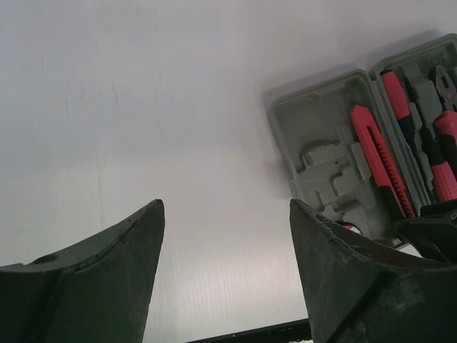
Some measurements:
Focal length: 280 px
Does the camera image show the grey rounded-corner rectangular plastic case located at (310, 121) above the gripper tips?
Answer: Yes.
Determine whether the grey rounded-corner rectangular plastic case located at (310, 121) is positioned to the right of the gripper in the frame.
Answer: Yes.
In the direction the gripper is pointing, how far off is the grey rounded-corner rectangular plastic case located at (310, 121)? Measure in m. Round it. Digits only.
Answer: 0.16
